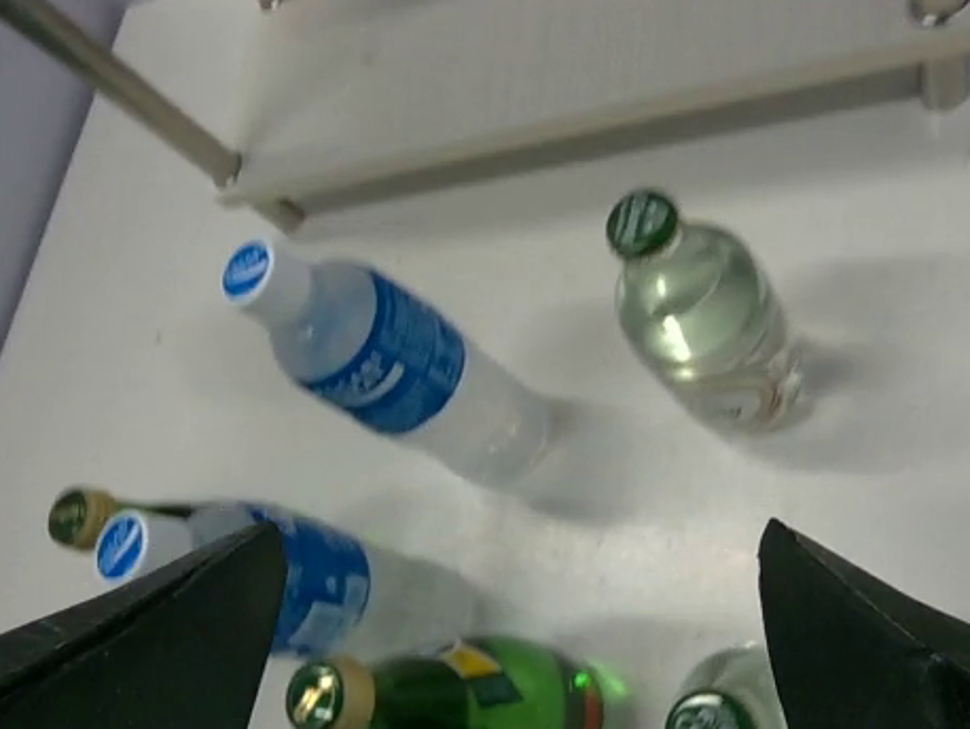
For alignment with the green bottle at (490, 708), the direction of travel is left.
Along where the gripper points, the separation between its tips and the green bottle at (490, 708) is 4.9 cm.
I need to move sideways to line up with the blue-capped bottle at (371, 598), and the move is 7.8 cm left.
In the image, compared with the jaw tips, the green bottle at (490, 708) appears lower.
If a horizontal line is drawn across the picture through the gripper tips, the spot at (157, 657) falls below it.
